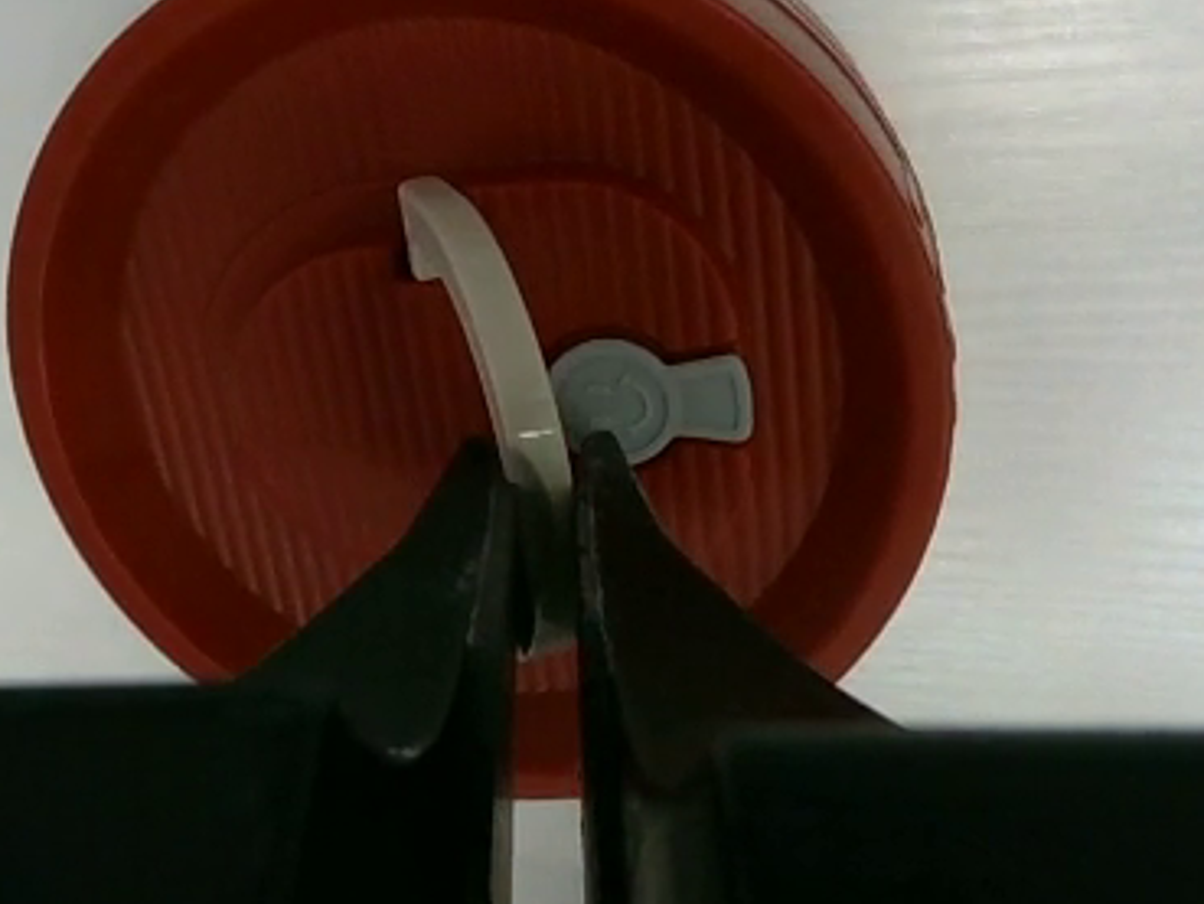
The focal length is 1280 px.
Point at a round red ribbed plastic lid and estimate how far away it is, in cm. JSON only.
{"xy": [246, 396], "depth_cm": 14.9}
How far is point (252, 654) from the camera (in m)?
0.157
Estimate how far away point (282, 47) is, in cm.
13.3
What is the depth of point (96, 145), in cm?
13.6
